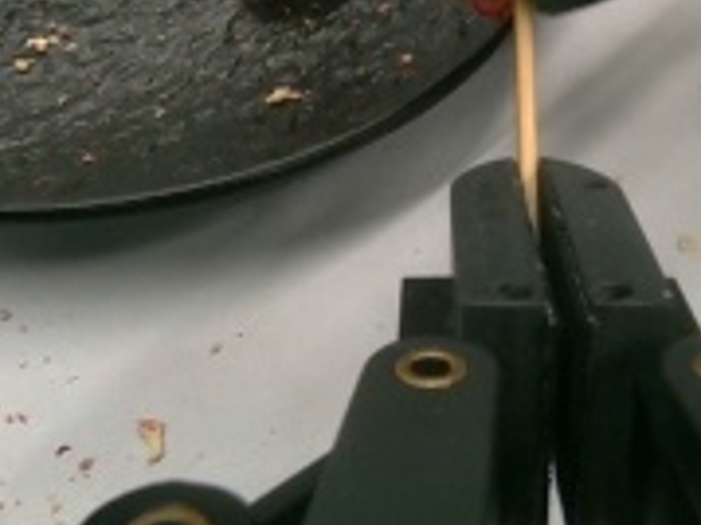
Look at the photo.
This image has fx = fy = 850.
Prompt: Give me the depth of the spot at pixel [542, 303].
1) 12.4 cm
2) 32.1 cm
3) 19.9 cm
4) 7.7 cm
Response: 4

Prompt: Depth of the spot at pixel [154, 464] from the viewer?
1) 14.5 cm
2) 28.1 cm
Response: 1

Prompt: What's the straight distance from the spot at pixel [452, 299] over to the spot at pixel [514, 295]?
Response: 0.8 cm

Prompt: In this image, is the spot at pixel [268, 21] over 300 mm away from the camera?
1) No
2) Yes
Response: 1

